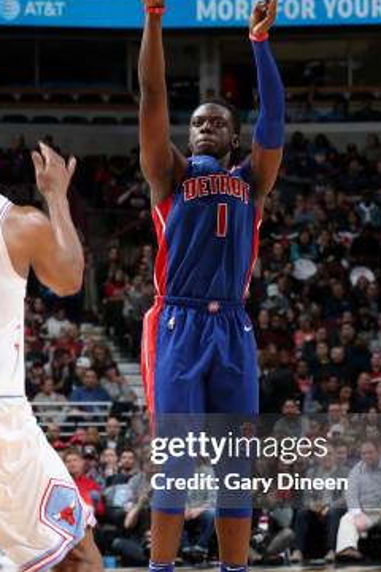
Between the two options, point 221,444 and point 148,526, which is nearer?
point 221,444

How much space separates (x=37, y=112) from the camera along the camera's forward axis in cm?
4906

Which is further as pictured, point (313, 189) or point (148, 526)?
point (313, 189)

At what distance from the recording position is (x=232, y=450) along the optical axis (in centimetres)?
1302

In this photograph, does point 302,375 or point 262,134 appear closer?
point 262,134

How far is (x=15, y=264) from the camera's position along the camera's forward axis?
9147mm

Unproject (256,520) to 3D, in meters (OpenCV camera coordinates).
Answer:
(0.65, 2.33, 27.11)

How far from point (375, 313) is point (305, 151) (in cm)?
997

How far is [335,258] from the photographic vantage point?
38.2m

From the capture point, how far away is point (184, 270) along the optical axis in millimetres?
11690

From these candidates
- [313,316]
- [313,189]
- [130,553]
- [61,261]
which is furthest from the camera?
[313,189]

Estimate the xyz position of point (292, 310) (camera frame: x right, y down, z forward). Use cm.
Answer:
(134, 32, 3568)

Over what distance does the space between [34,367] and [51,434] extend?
9.27 ft

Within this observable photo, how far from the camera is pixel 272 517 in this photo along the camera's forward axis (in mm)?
27107

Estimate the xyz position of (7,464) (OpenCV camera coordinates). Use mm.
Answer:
(-600, 584, 8930)

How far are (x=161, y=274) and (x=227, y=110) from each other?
2.80 feet

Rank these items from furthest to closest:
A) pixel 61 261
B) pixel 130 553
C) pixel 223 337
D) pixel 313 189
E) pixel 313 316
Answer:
pixel 313 189
pixel 313 316
pixel 130 553
pixel 223 337
pixel 61 261

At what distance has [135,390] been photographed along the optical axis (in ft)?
118

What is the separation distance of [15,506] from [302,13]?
3896cm

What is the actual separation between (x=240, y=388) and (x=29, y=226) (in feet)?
8.79

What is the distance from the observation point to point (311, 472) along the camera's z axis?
26786 millimetres

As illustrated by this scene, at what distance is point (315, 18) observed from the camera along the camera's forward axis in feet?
156

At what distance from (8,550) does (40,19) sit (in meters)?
38.6
